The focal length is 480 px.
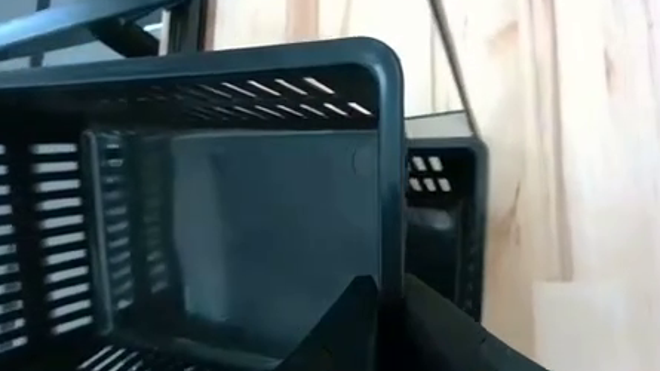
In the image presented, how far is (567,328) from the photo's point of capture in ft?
0.810

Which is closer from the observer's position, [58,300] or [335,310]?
[335,310]

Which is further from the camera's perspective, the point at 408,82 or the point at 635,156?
the point at 408,82

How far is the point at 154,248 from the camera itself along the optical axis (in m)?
0.199

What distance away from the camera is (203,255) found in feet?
0.621

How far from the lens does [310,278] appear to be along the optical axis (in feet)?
0.557

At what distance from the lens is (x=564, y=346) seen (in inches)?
9.67

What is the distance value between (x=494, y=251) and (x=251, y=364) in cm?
15.6

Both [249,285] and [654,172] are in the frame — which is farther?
[654,172]

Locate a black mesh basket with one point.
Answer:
(154, 209)

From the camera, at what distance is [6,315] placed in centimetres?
17.8

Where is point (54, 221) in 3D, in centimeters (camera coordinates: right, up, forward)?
(-11.3, -1.5, 19.7)

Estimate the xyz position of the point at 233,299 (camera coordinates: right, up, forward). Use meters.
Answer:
(-0.037, -0.044, 0.183)

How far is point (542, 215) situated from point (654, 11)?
12.8cm

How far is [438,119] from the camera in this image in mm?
298

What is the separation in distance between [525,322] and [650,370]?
0.200ft

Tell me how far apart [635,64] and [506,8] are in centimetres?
8.1

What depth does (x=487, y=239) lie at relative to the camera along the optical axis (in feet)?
0.891
